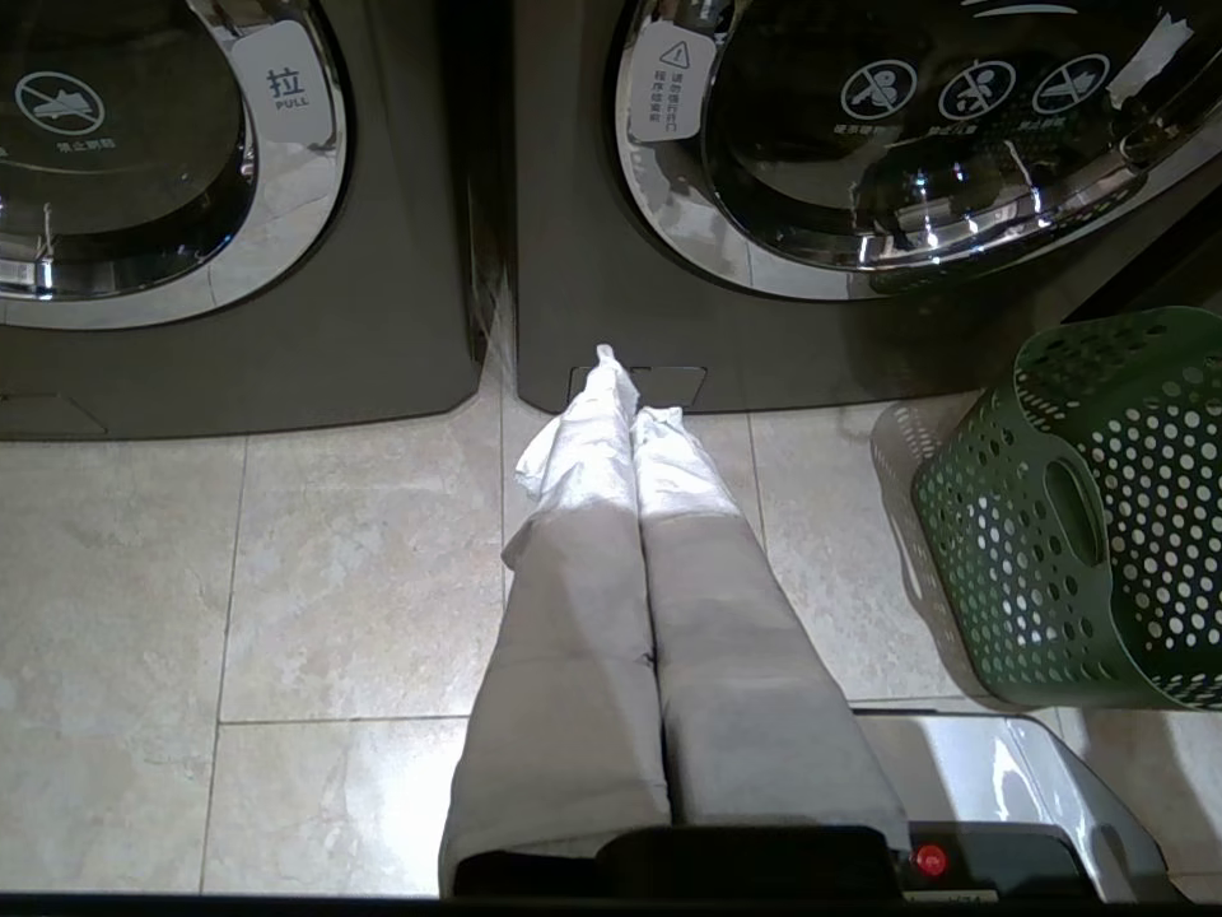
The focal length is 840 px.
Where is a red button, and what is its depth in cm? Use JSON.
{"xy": [927, 857], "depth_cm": 71.0}
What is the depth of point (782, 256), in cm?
76.9
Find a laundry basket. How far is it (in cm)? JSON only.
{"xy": [1147, 549], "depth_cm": 99.8}
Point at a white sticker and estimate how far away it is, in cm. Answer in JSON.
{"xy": [672, 55], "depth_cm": 57.1}
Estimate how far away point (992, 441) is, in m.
0.868
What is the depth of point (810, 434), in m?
1.142
